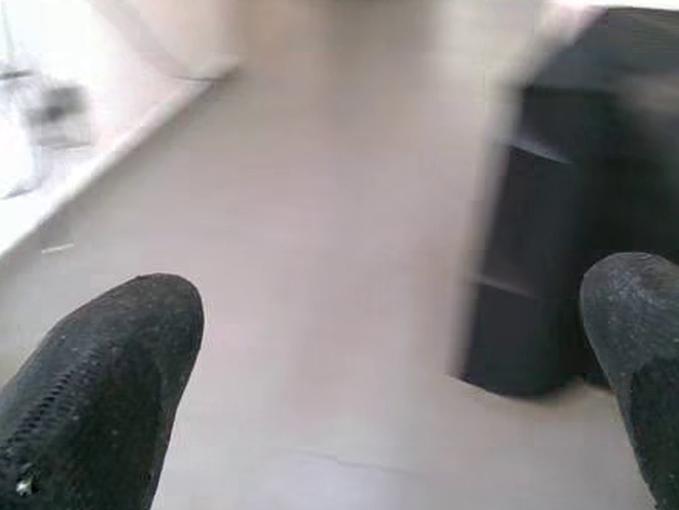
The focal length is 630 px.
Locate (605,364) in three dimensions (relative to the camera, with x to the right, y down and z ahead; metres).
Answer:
(0.040, 0.016, 0.094)

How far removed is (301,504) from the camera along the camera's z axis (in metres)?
0.885

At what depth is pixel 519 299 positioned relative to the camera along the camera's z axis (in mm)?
800

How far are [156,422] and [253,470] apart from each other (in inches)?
35.10

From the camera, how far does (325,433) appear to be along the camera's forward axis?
0.969m

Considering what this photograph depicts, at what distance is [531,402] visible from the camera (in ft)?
3.321

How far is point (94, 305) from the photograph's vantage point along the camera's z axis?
0.084m

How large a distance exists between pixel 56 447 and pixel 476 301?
0.797 m

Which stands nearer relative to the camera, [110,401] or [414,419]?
[110,401]

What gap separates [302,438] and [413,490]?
0.180m

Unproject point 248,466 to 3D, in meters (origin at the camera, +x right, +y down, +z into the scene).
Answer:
(-0.131, 0.305, 0.927)

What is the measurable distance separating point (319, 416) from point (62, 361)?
0.954 metres

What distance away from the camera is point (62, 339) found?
0.075m

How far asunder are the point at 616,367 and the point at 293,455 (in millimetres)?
901

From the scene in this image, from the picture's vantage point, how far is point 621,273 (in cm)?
9.2

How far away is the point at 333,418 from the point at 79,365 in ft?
3.127

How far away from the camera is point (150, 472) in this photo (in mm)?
81

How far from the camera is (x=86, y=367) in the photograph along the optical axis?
71mm

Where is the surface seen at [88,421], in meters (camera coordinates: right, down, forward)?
(-0.027, 0.018, 0.067)
